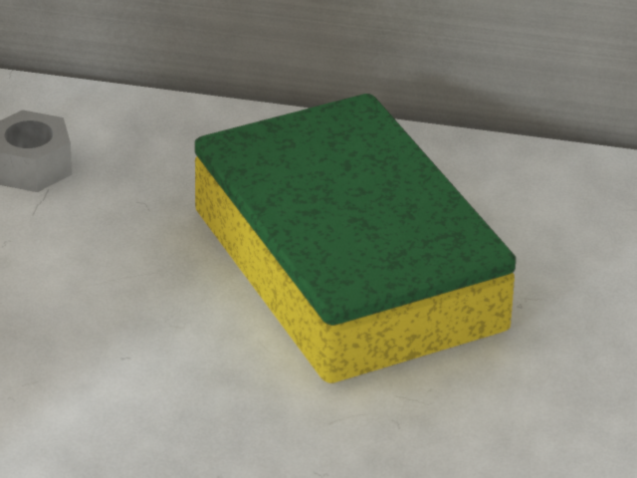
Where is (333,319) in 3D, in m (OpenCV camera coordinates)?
(0.005, 0.024, 0.781)

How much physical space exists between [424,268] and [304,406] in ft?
0.183

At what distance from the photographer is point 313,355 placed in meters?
0.799

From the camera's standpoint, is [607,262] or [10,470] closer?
[10,470]

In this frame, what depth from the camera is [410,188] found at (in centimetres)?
82.9

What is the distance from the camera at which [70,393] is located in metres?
0.793

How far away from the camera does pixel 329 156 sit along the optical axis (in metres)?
0.842

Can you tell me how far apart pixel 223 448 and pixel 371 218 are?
0.301 feet

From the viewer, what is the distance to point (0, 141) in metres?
0.873

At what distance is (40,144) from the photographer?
0.889 m

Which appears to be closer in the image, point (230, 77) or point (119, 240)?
point (119, 240)

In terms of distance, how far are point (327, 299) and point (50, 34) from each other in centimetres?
19.5

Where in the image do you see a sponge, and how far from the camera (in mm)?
[353, 237], 809 mm

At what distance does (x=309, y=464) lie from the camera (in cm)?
77.0

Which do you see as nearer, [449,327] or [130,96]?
[449,327]

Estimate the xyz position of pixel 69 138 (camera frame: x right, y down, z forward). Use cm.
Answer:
(-8.3, -3.3, 87.5)

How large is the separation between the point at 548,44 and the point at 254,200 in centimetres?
13.0

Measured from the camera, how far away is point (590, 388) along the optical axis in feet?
2.622
